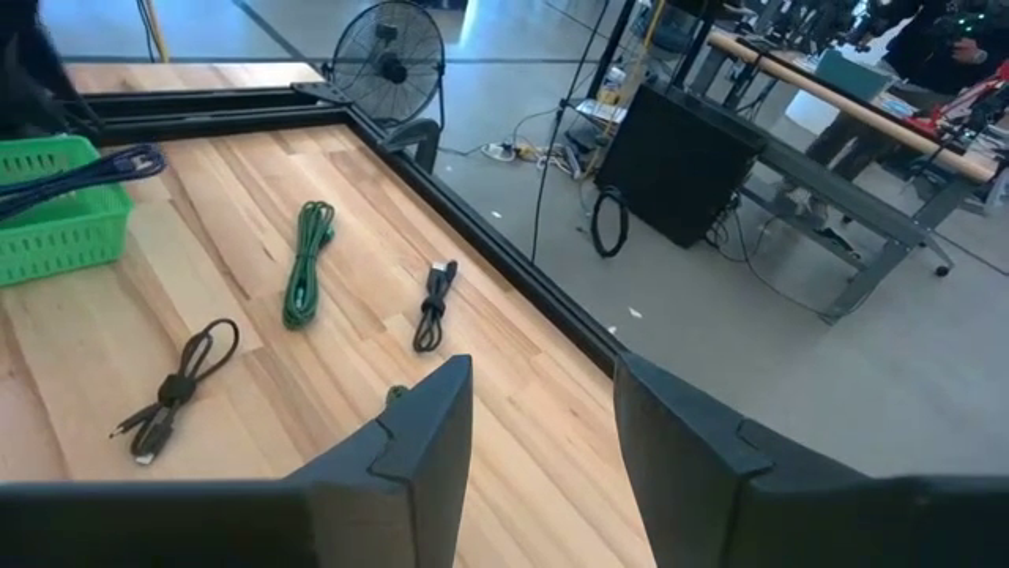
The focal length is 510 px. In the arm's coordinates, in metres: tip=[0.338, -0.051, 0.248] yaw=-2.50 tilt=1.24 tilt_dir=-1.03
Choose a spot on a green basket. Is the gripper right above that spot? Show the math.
Green basket: at (65, 235)
Going straight down, the gripper lands: below the picture
Error right in the picture ~ -0.281 m
Error up in the picture ~ 0.234 m
Picture right, in the arm's axes = (cos(yaw), sin(yaw)) = (cos(-2.50), sin(-2.50)) = (-0.801, -0.598)
Picture up, in the arm's axes = (-sin(yaw), cos(yaw)) = (0.598, -0.801)
Move = error right * picture right + error up * picture up = -0.281 * (-0.801, -0.598) + 0.234 * (0.598, -0.801) = (0.365, -0.019) m
New position = tip + move = (0.338, -0.051) + (0.365, -0.019) = (0.703, -0.070) m
Length of the move = sqrt(0.365**2 + (-0.019)**2) = 0.365 m
Lined up (within 0.02 m)? 0.365 >= 0.02, so no
